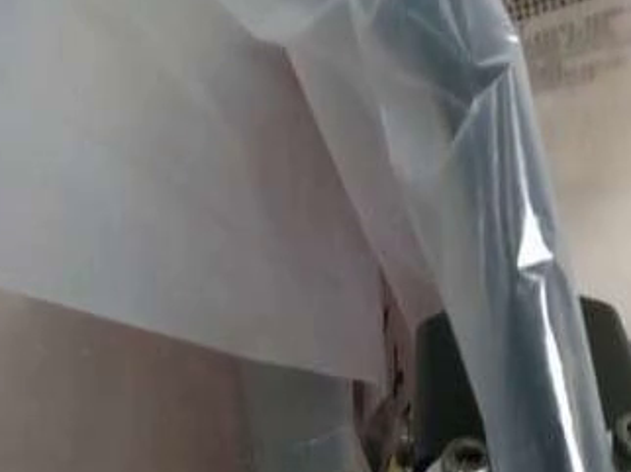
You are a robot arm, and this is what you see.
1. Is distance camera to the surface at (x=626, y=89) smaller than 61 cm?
yep
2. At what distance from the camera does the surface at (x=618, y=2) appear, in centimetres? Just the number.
33
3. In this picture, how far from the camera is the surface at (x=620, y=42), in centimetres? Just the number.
34
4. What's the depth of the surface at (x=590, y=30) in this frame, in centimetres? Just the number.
34
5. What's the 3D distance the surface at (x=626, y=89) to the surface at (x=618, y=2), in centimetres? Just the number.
4
